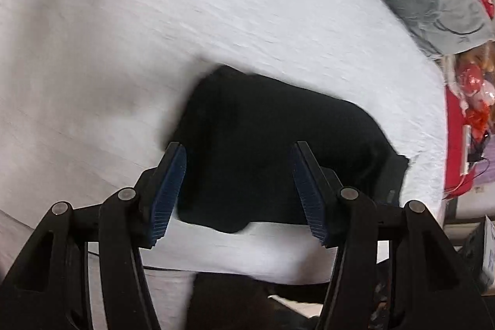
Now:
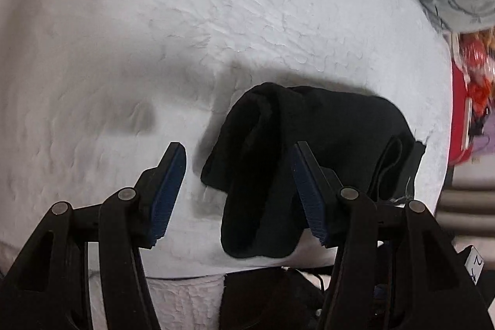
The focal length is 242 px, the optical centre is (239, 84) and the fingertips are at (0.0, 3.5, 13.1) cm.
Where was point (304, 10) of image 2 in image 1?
[270, 22]
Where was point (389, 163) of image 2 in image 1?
[363, 168]
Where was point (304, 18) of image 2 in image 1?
[270, 28]
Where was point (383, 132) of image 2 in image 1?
[354, 136]
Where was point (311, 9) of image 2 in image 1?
[277, 22]
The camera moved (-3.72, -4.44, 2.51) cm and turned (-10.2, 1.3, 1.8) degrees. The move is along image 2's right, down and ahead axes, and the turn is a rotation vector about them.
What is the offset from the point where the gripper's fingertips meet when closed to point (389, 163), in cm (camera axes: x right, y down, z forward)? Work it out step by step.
In image 1: (363, 168)
Lens distortion: too large to triangulate
Depth by eye ≈ 24.3 cm
Right of the camera ≈ 18.4 cm
Down from the camera ≈ 9.6 cm
Offset = (right, down, depth) − fingertips = (18.4, 9.6, 24.3) − (0.0, 3.5, 13.1) = (18.4, 6.1, 11.2) cm
If I closed now, would that point be between the fingertips? no
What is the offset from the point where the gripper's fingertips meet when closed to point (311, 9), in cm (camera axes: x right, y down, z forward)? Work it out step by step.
In image 1: (277, 22)
Lens distortion: too large to triangulate
Depth by eye ≈ 22.5 cm
Right of the camera ≈ 7.1 cm
Down from the camera ≈ -7.4 cm
Offset = (right, down, depth) − fingertips = (7.1, -7.4, 22.5) − (0.0, 3.5, 13.1) = (7.1, -10.9, 9.4) cm
If I closed now, would that point be between the fingertips? no
